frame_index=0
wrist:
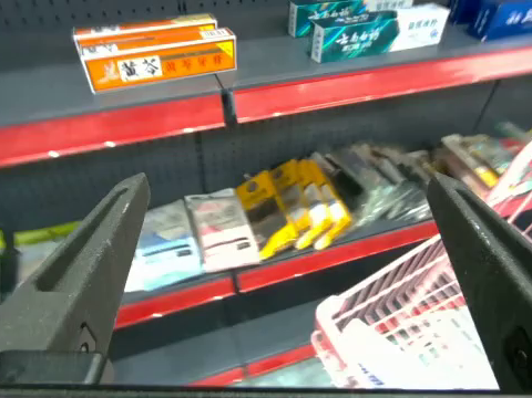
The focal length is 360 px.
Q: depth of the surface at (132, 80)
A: Around 46 centimeters.
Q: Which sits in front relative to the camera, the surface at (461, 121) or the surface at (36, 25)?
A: The surface at (36, 25).
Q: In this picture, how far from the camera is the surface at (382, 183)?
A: Around 87 centimeters.
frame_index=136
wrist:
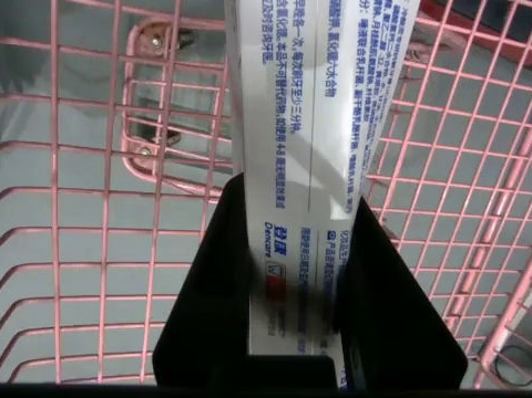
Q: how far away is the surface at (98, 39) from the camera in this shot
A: Around 64 centimeters.
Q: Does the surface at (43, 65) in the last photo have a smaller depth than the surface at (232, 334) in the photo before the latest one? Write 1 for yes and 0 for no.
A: 1
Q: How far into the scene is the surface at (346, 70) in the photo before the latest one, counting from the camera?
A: Around 50 centimeters.
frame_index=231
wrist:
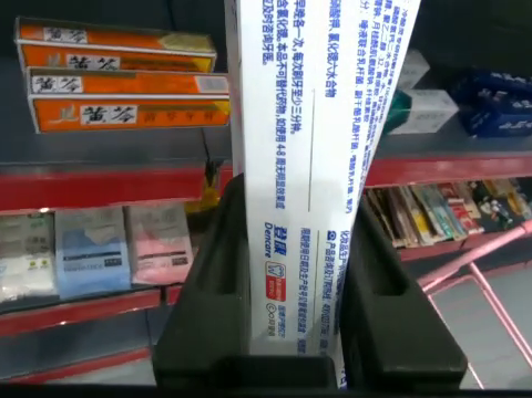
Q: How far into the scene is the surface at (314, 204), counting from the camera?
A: Around 8 centimeters.
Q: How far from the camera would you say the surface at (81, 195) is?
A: Around 34 centimeters.
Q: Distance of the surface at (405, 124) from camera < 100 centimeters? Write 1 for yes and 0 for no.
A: 1
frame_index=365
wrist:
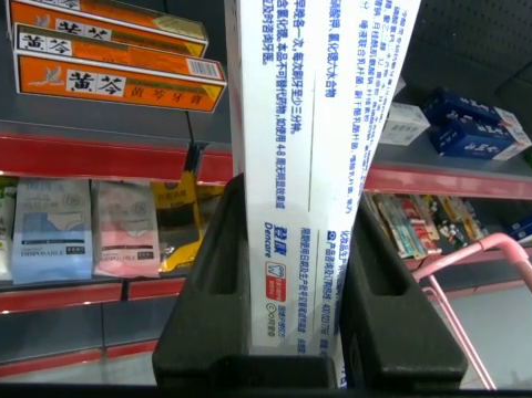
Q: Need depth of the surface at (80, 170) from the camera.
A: Around 34 centimeters.
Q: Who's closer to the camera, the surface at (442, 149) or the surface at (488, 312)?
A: The surface at (442, 149).
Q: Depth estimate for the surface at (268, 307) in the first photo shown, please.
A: Around 110 centimeters.
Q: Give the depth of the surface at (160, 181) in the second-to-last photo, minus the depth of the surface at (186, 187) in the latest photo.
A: -44 centimeters.
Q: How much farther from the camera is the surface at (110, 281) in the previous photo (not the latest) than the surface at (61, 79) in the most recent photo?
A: 33 centimeters.
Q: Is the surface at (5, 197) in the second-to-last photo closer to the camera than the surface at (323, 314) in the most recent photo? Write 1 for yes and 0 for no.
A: 0
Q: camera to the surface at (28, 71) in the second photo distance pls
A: Around 66 centimeters.
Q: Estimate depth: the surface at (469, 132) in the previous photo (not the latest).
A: Around 58 centimeters.
